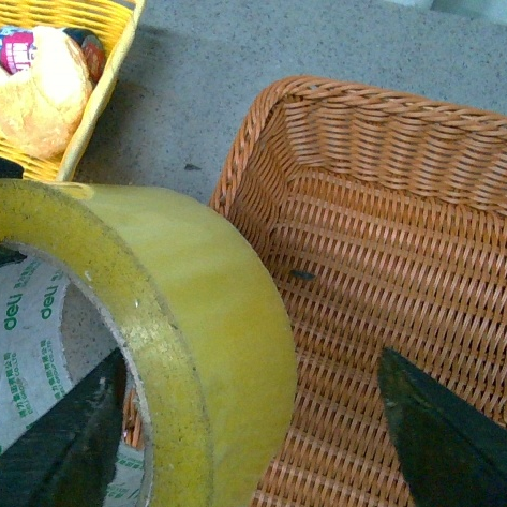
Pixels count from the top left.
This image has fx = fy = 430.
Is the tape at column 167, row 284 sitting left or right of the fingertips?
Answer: Left.
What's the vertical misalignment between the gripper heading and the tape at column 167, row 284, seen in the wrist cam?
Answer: Up: 2.3 cm.
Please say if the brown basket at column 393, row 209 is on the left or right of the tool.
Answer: Right.
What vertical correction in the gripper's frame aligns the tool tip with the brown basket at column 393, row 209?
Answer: Down: 4.8 cm.
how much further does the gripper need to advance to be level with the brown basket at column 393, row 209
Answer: 20.3 cm.
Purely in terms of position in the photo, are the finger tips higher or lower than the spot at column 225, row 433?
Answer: Higher.
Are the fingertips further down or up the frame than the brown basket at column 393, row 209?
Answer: Down.
